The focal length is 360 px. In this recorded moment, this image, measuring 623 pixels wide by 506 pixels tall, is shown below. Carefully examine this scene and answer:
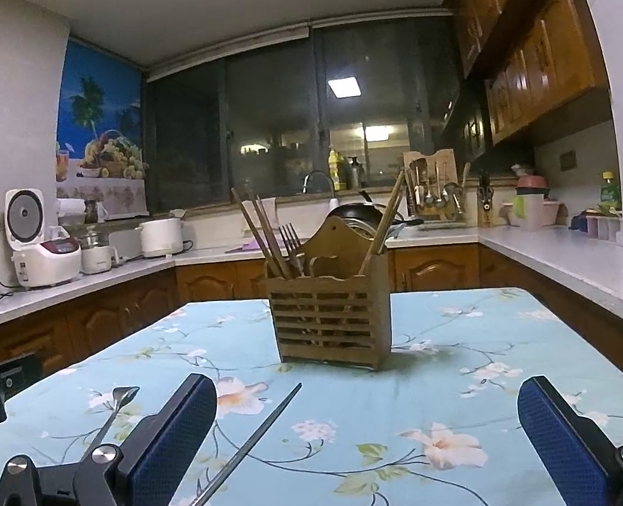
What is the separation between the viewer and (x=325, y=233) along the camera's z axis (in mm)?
494

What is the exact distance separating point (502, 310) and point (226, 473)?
0.502m

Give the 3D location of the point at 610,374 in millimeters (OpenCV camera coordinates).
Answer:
(313, 128, 272)

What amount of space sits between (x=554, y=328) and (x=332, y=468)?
0.391 metres

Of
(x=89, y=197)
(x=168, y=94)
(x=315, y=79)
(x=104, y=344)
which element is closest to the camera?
(x=104, y=344)

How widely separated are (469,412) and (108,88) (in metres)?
2.686

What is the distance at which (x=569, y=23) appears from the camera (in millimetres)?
716

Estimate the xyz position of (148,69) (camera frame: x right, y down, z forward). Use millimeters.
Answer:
(-1337, -1450, 2418)

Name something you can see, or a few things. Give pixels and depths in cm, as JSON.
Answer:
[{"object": "slatted wooden holder", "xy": [329, 318], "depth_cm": 43.5}, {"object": "thin metal chopstick", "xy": [244, 449], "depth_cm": 27.8}]

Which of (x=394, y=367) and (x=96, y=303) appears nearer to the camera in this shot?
(x=394, y=367)

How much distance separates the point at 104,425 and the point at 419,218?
167.8 cm

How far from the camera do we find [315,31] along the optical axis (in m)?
2.141

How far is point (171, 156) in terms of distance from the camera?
8.109 feet

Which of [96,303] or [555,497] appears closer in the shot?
[555,497]

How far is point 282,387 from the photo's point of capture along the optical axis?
0.397m

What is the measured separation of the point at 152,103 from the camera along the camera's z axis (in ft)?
8.080

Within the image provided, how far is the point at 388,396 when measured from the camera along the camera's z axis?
342mm

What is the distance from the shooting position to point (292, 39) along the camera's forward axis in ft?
7.153
